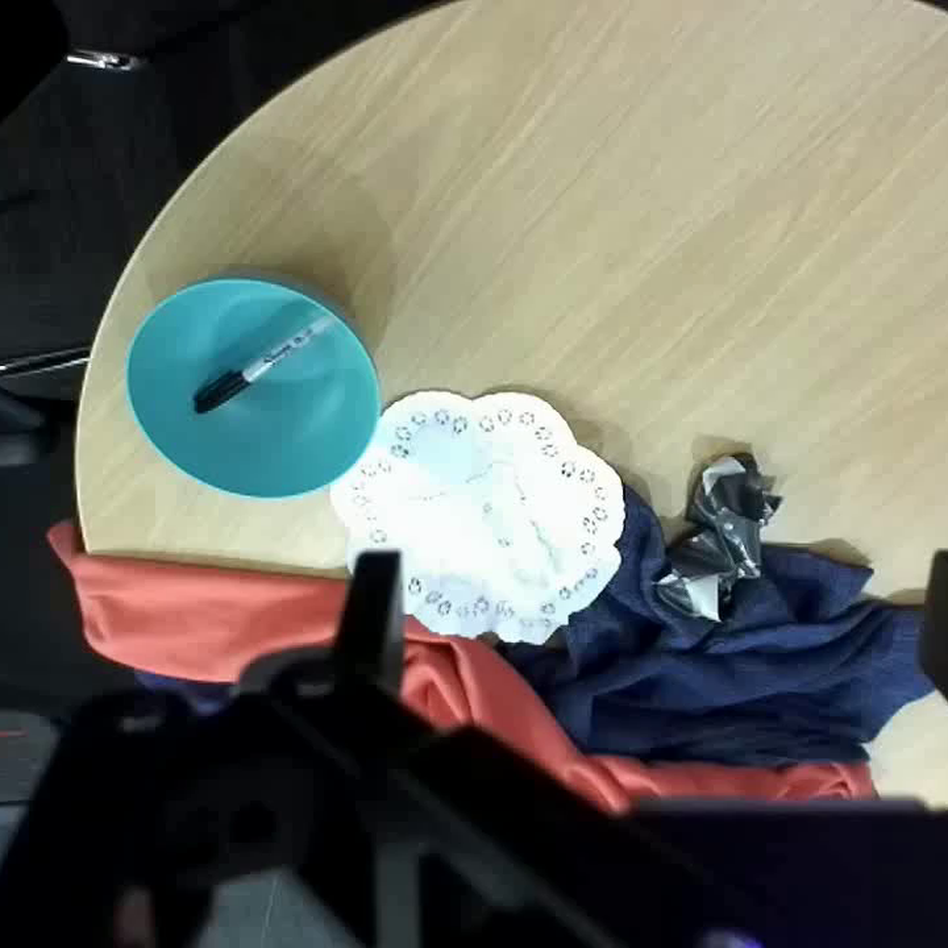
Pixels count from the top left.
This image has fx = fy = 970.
- Reply with right or left: which side of the coral cloth seen at column 182, row 620 is the white doily on in the image?
= right
- Toward which side of the frame must the coral cloth seen at column 182, row 620 be moved to get to the navy cloth seen at column 761, row 689? Say left or right.
= right
- With the navy cloth seen at column 761, row 689 as the fixed target, is the bowl seen at column 281, row 439 moved down or up in the image?
= down
